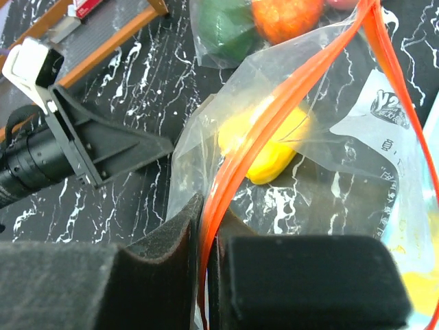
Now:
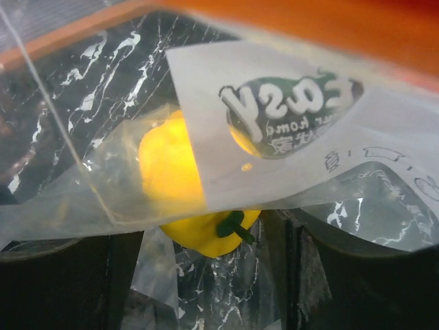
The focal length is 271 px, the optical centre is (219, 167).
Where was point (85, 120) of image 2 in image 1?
[120, 102]
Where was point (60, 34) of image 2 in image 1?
[94, 56]
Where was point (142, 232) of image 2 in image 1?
on the gripper
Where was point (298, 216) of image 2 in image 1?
on the gripper
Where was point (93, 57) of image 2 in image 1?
[116, 64]
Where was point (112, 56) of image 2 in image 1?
[127, 61]
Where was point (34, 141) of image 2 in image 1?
hidden
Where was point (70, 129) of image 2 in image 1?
[112, 110]
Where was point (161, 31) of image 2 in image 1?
[152, 37]
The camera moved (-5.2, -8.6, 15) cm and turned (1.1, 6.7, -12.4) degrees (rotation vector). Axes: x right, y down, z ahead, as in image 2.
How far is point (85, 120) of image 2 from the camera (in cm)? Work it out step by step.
Match in image 1: (120, 102)
Lens distortion: small
Without the rotation = (120, 102) rotated by (-1.1, -6.7, 12.4) degrees = (100, 80)
Disparity in y = 80 - 120 = -40 px
Pixels from centre = 80 - 167 = -87 px
Depth = (focal length * move down - pixels from centre * move ahead) / disparity = (271 * (-8.6) - (-87) * 15) / (-40) = (-2330.6 - (-1305)) / (-40) = -1025.6 / (-40) = 25.6 cm
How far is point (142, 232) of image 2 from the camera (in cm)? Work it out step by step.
Match in image 1: it moves with the camera, so can't triangulate
Estimated depth ≈ 13.5 cm
